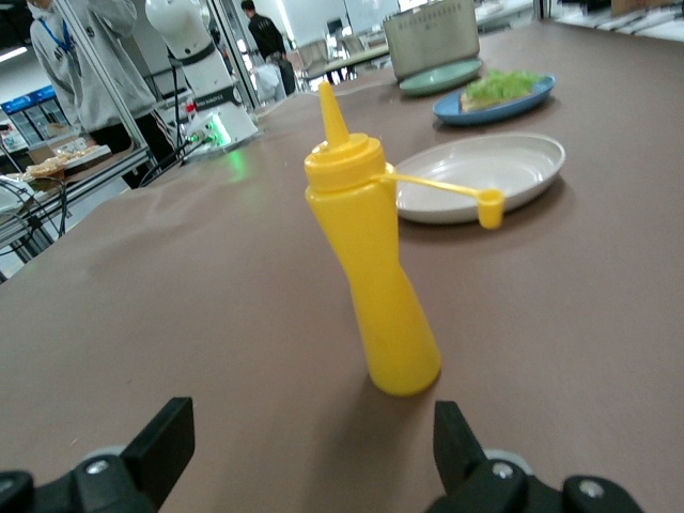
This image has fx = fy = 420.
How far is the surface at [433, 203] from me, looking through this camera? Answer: 44.7 centimeters
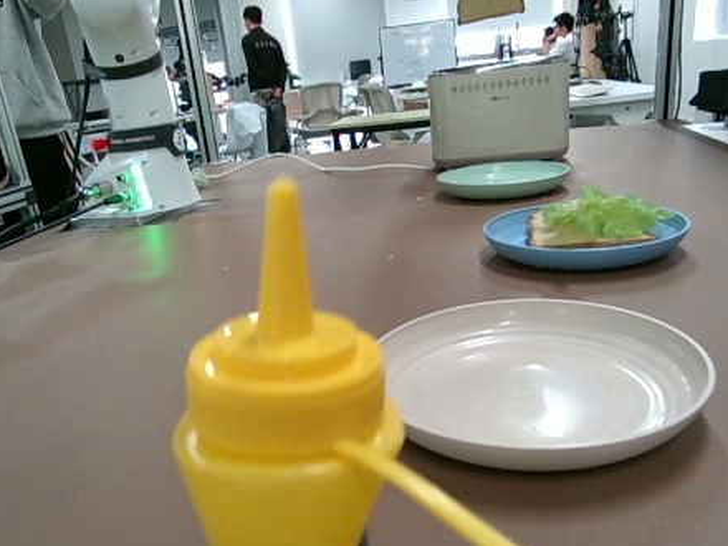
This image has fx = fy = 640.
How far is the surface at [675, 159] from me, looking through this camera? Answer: 111.1 centimeters
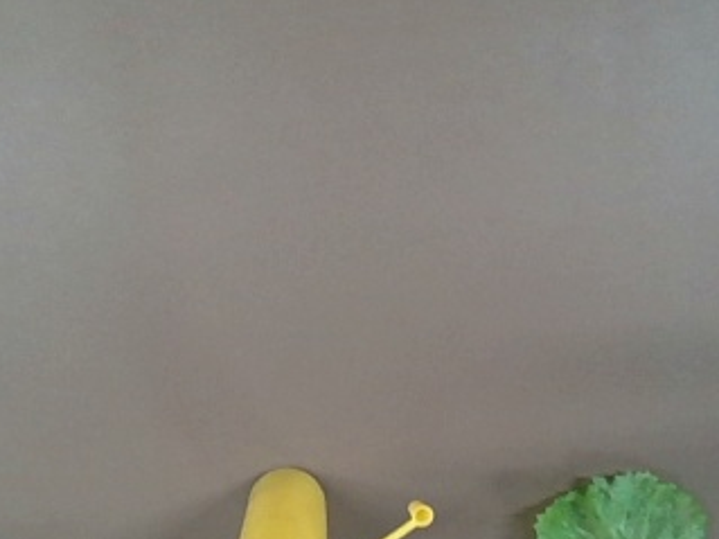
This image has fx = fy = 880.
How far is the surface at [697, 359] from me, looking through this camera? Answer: 53.8 centimeters
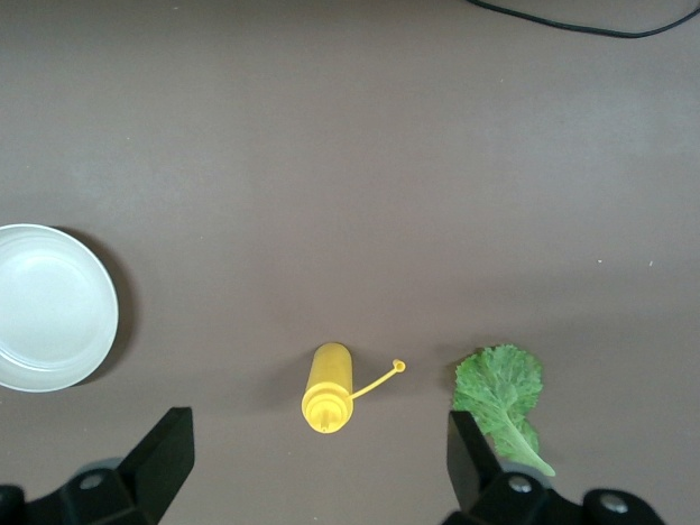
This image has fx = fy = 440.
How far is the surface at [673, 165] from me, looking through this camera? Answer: 51.6 centimeters
